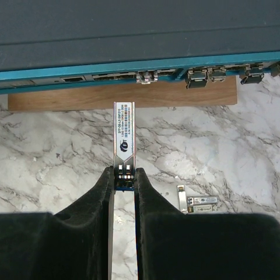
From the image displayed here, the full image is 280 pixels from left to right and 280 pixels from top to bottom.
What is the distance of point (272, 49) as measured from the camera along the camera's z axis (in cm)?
14.5

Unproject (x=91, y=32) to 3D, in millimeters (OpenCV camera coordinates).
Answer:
(-29, -65, 136)

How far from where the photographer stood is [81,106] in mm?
435

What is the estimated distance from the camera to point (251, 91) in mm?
458

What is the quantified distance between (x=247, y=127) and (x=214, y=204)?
16.7 cm

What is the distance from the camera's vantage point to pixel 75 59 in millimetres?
136

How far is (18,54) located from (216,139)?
1.291ft

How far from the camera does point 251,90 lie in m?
0.458

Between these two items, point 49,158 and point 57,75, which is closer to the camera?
point 57,75

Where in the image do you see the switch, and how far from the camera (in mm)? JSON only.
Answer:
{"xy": [124, 35], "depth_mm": 138}

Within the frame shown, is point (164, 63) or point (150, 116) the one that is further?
point (150, 116)

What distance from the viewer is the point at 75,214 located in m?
0.075

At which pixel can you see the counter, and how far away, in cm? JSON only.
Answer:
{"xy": [36, 152], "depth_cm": 44.2}

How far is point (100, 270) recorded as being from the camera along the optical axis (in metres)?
0.071

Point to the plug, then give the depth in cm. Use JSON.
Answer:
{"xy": [125, 131], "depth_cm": 14.0}

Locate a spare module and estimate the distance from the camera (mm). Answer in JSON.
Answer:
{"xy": [197, 202], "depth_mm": 442}

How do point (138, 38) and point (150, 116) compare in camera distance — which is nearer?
point (138, 38)

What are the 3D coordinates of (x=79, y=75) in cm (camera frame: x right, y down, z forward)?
(-3.8, -4.0, 14.3)

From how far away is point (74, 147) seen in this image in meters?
0.445

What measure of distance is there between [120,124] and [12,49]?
7.8 centimetres

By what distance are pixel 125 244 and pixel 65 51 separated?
40.0 centimetres
